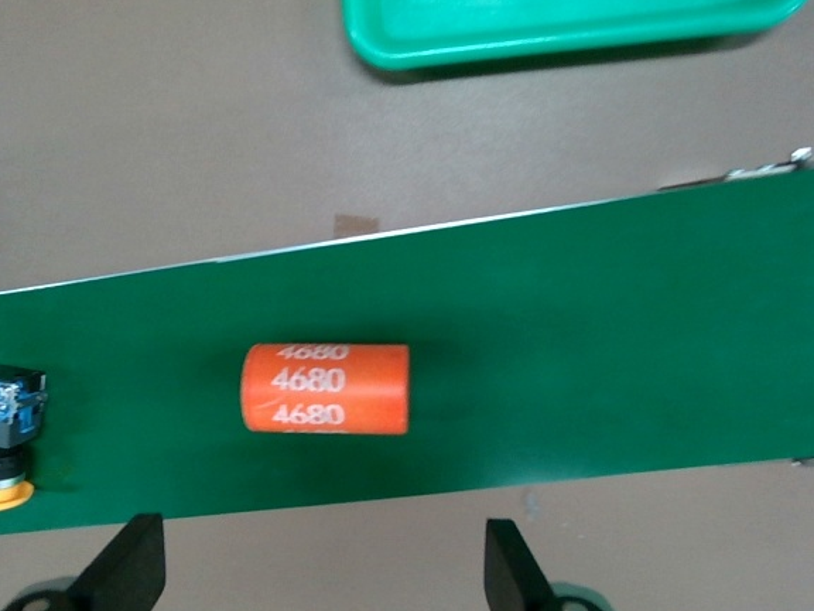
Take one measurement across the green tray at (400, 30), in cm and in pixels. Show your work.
Real span: about 22.6 cm
Edge pixels: (346, 30), (761, 30)
Span in pixels = 761 - 346 = 415 px
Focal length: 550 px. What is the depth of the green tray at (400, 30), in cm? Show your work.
Depth = focal length * real span / span in pixels = 550 * 22.6 / 415 = 30.0 cm
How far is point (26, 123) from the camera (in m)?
0.361
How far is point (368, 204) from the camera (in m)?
0.352
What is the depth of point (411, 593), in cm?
40.5
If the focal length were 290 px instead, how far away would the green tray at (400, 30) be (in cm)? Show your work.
Depth = focal length * real span / span in pixels = 290 * 22.6 / 415 = 15.8 cm
